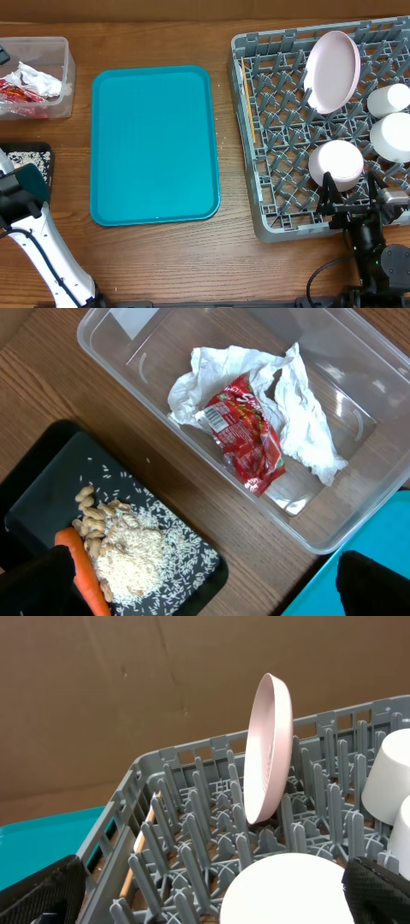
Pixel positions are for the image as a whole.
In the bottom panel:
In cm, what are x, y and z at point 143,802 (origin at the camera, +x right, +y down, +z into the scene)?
(-10.1, 5.2, 45.7)

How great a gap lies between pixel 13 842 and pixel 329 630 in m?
0.720

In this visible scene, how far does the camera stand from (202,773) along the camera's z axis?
0.452 meters

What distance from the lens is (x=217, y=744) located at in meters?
0.489

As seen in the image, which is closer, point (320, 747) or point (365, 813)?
point (365, 813)

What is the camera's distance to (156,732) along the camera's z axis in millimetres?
627

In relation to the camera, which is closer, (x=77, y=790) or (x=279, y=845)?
(x=279, y=845)

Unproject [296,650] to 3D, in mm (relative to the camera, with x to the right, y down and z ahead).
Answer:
(172, -225, 514)

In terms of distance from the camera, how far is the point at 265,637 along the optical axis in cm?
51.1

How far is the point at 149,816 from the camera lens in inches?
17.06

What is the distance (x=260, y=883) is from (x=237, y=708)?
43.4cm

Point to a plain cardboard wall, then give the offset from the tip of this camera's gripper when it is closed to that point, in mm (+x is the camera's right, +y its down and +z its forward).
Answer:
(72, 684), offset (-289, -218, 510)

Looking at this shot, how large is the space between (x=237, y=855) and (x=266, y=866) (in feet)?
0.463

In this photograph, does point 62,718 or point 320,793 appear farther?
point 62,718

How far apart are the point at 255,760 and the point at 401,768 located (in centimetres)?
19.5

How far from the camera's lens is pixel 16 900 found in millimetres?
65

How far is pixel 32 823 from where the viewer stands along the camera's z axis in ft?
1.886

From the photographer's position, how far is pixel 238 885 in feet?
0.658
